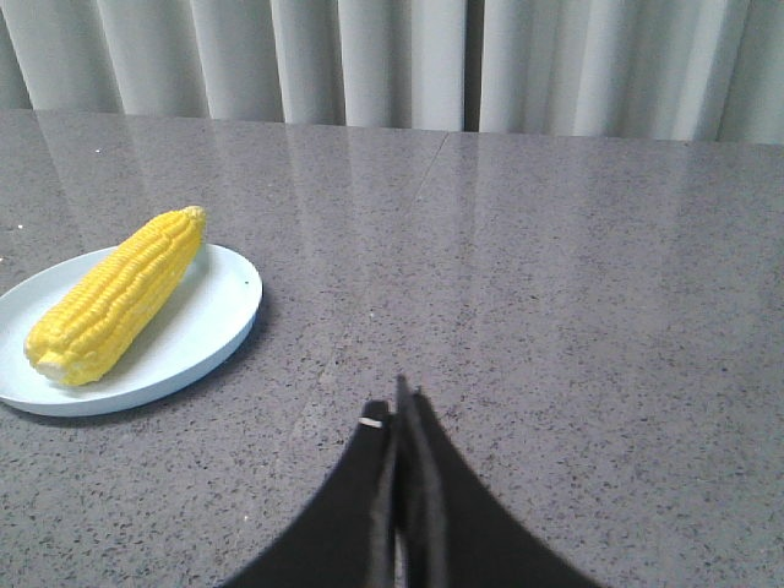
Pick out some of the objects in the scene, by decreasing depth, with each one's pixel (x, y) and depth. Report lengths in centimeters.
1. white plate: [216, 303]; 43.7 cm
2. yellow corn cob: [86, 333]; 34.9 cm

